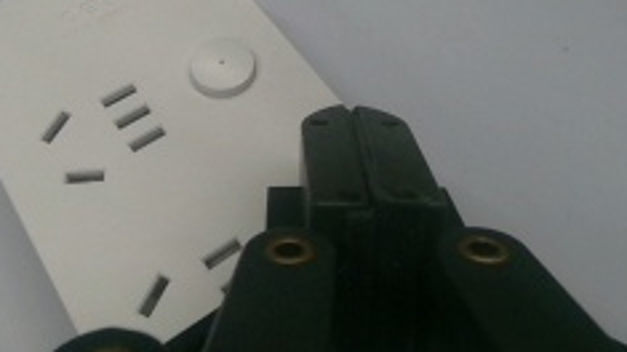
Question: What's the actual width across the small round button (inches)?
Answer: 0.5

